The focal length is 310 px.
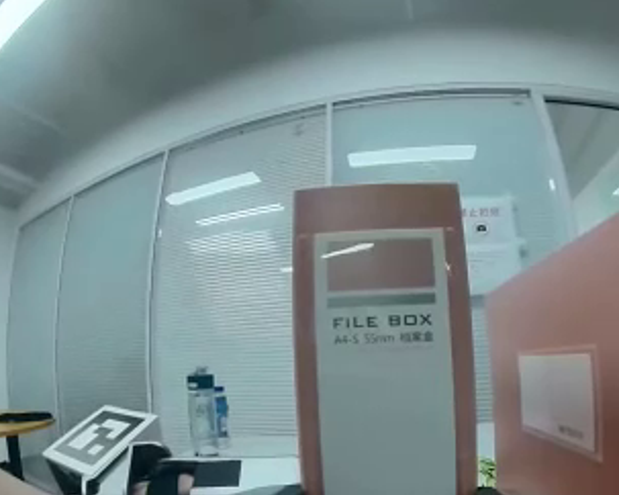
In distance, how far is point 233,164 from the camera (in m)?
1.880

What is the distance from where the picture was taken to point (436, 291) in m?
0.082

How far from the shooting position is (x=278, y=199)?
1.675 metres

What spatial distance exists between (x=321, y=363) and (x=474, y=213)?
1.425 m

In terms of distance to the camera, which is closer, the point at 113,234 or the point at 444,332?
the point at 444,332

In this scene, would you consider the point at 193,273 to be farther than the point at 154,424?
Yes

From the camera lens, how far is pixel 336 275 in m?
0.090

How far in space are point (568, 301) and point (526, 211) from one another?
1.380m

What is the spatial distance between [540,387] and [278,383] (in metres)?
1.331

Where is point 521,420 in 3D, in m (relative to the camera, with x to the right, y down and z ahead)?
(0.164, 0.129, 0.175)

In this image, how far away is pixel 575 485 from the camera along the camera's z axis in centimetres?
9.7

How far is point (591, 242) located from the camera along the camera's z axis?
0.401 ft

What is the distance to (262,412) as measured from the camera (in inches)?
52.02

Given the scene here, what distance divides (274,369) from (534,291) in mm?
1341

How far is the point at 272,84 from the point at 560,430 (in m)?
2.240

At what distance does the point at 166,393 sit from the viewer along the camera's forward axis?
61.14 inches

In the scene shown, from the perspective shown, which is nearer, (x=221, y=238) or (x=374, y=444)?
(x=374, y=444)

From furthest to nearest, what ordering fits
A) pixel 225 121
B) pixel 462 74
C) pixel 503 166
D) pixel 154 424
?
1. pixel 225 121
2. pixel 462 74
3. pixel 503 166
4. pixel 154 424

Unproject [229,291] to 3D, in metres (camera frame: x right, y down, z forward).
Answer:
(-0.408, 0.211, 1.595)

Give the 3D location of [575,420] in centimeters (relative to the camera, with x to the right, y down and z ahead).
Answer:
(14.9, 9.1, 11.3)

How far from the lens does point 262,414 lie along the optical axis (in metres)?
1.318

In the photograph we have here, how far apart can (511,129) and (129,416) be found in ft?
5.945

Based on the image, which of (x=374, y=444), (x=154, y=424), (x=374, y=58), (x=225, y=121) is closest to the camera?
(x=374, y=444)
